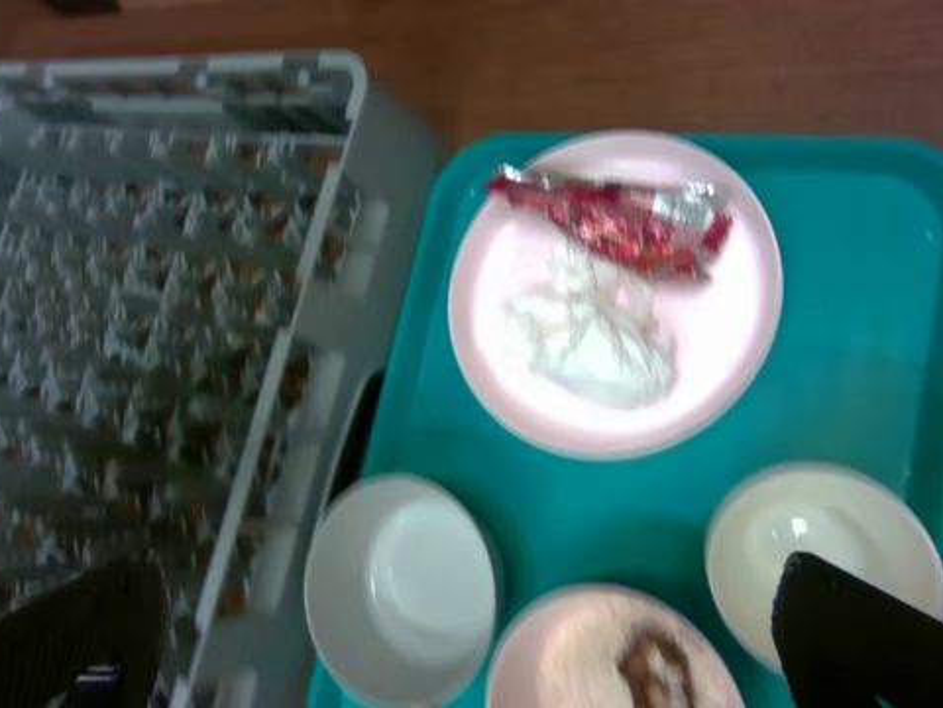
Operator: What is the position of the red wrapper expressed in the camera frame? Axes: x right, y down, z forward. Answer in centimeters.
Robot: (10.2, -6.7, 34.6)
